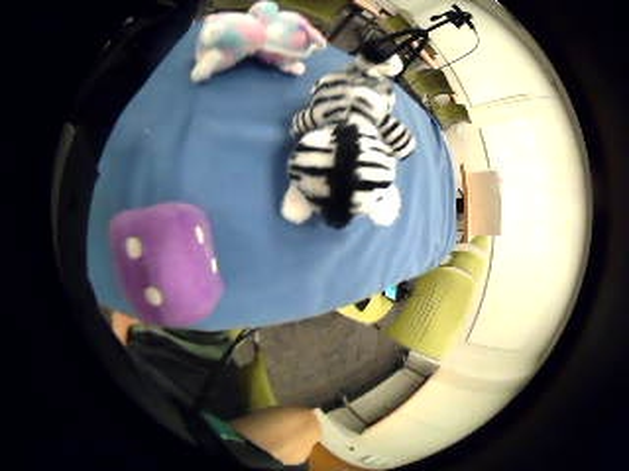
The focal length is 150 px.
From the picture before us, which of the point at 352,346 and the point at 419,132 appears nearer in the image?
the point at 419,132

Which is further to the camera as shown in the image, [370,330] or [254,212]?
[370,330]

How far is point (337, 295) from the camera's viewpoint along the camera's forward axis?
0.191 m

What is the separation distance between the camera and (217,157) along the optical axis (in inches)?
4.70

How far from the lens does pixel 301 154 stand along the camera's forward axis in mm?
107

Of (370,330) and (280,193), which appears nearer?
(280,193)

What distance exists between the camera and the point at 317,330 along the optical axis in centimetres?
111.6

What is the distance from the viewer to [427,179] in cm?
30.4

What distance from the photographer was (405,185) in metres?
0.256

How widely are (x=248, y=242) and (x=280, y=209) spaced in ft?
0.156

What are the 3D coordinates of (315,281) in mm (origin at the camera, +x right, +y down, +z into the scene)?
(-5, 67, 175)

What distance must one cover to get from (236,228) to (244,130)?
4.14 inches

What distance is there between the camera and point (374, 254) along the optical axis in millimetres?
220

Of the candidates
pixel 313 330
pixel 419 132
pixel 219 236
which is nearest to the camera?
pixel 219 236

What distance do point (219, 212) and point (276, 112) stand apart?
131mm

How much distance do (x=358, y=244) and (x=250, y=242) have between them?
0.140 m

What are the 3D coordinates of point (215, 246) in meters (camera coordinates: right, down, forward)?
(-0.101, 0.019, 0.124)

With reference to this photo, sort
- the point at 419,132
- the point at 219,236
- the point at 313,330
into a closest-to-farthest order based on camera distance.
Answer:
the point at 219,236 < the point at 419,132 < the point at 313,330

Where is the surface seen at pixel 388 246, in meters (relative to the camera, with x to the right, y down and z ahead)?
(0.116, 0.033, 0.234)

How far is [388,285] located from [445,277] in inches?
27.71

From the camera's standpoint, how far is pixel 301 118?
5.07 inches

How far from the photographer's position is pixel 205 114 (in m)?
0.105

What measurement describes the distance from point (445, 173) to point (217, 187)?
59.2 centimetres
